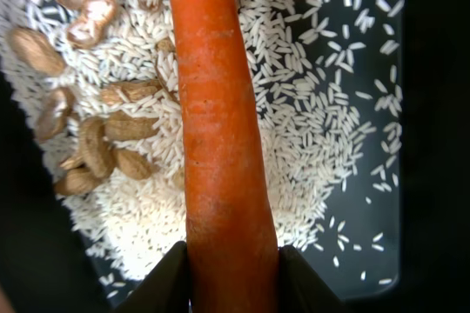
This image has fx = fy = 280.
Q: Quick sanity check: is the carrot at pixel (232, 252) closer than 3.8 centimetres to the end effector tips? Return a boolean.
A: True
